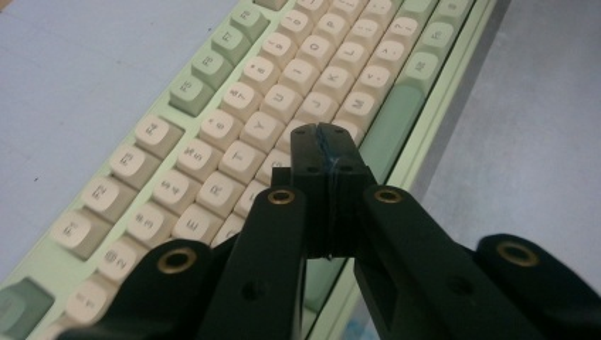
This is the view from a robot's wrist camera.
straight-line distance the green space bar at column 393, row 118 to the letter keys at column 284, row 106:
0.05 metres
